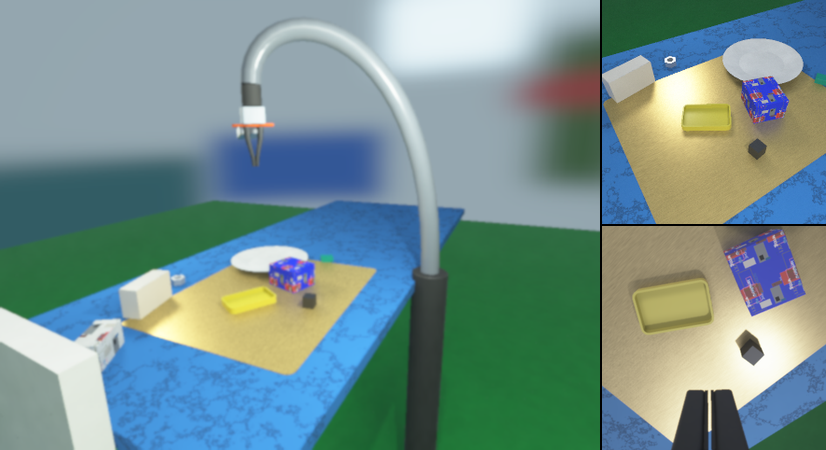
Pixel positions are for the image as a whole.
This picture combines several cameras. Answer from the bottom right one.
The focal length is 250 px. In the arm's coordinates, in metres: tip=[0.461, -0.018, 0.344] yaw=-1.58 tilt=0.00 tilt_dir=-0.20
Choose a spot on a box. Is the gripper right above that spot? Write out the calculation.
Box: pixel (765, 271)
Going straight down, the gripper lands at: (707, 261)
Gap right in the image ≈ 0.073 m
Gap up in the image ≈ -0.004 m
Image right, in the arm's axes = (cos(yaw), sin(yaw)) = (cos(-1.58), sin(-1.58)) = (-0.009, -1.000)
Image up, in the arm's axes = (-sin(yaw), cos(yaw)) = (1.000, -0.009)
Move = gap right · image right + gap up · image up = 0.073 · (-0.009, -1.000) + (-0.004) · (1.000, -0.009) = (-0.005, -0.073) m
Target = tip + move = (0.461, -0.018) + (-0.005, -0.073) = (0.456, -0.091) m
Distance to move = √((-0.005)² + (-0.073)²) = 0.073 m
Lined up (within 0.02 m)? 0.073 ≥ 0.02, so no
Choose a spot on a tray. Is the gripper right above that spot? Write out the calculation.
Tray: pixel (674, 306)
Going straight down, the gripper lands at: (707, 261)
Gap right in the image ≈ -0.053 m
Gap up in the image ≈ -0.068 m
Image right, in the arm's axes = (cos(yaw), sin(yaw)) = (cos(-1.58), sin(-1.58)) = (-0.009, -1.000)
Image up, in the arm's axes = (-sin(yaw), cos(yaw)) = (1.000, -0.009)
Move = gap right · image right + gap up · image up = -0.053 · (-0.009, -1.000) + (-0.068) · (1.000, -0.009) = (-0.068, 0.054) m
Target = tip + move = (0.461, -0.018) + (-0.068, 0.054) = (0.393, 0.036) m
Distance to move = √((-0.068)² + 0.054²) = 0.087 m
Lined up (within 0.02 m)? 0.087 ≥ 0.02, so no
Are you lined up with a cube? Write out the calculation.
Cube: pixel (752, 352)
Going straight down, the gripper lands at: (707, 261)
Gap right in the image ≈ 0.067 m
Gap up in the image ≈ -0.138 m
Image right, in the arm's axes = (cos(yaw), sin(yaw)) = (cos(-1.58), sin(-1.58)) = (-0.009, -1.000)
Image up, in the arm's axes = (-sin(yaw), cos(yaw)) = (1.000, -0.009)
Move = gap right · image right + gap up · image up = 0.067 · (-0.009, -1.000) + (-0.138) · (1.000, -0.009) = (-0.139, -0.066) m
Target = tip + move = (0.461, -0.018) + (-0.139, -0.066) = (0.322, -0.084) m
Distance to move = √((-0.139)² + (-0.066)²) = 0.154 m
Lined up (within 0.02 m)? 0.154 ≥ 0.02, so no
